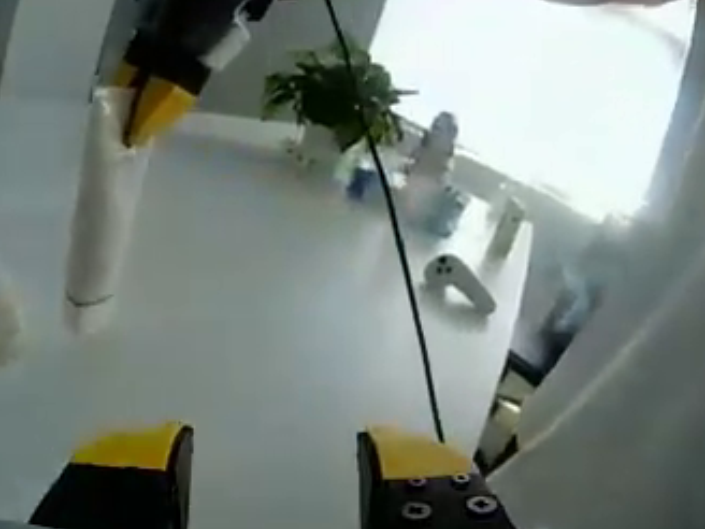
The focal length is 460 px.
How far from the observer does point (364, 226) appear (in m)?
0.891

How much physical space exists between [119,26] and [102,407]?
3.587m

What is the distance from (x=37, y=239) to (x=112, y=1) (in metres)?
2.682

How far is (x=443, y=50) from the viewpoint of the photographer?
230.9 centimetres

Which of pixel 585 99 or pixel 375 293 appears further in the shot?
pixel 585 99

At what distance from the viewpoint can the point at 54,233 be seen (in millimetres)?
429

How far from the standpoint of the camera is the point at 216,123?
134.1cm

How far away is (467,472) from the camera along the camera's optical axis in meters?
0.088

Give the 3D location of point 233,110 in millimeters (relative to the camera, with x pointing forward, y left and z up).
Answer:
(2780, 765, 1003)

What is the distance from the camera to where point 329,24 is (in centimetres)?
244.1

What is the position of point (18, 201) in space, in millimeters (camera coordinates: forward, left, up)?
(451, 413, 73)

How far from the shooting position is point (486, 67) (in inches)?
88.35

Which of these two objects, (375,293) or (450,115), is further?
(450,115)

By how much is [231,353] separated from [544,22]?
246.1cm

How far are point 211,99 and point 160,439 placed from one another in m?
3.086

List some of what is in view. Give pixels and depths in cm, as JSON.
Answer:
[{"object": "white desk", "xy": [243, 351], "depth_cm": 39.9}, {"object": "tall white bottle", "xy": [93, 226], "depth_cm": 25.3}]

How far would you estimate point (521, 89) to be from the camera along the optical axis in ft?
7.223

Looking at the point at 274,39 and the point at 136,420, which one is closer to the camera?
the point at 136,420
